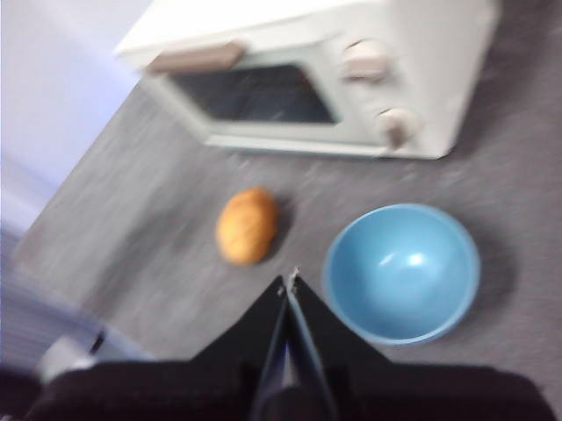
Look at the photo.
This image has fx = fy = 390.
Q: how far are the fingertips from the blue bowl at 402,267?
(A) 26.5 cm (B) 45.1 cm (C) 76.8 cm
A
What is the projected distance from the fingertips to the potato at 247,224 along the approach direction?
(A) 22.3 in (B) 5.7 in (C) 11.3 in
C
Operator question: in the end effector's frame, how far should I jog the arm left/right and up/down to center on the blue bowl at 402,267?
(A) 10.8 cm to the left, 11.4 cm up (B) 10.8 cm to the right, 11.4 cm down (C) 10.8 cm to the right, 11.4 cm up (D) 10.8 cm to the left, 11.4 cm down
B
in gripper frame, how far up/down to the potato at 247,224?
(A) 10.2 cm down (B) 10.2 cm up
A
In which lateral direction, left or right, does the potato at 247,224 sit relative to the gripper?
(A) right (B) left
B
